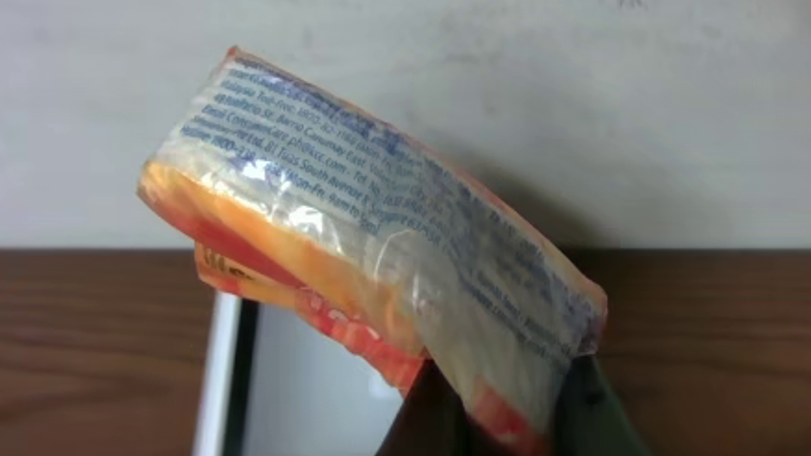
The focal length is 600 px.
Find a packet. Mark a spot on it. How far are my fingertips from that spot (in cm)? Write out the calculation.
Where the fingertips would meet: pixel (495, 392), depth ≈ 9.5 cm
Packet: pixel (347, 230), depth ≈ 7.4 cm
Forward = object depth − fingertip depth = 7.4 − 9.5 = -2.1 cm
Right of the fingertips ≈ -1.8 cm
Down from the fingertips ≈ -2.8 cm
Distance = √(forward² + right² + down²) = √((-2.1)² + (-1.8)² + (-2.8)²) = 3.9 cm
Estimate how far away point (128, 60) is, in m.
0.20
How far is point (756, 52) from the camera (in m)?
0.19
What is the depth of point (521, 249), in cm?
8.4
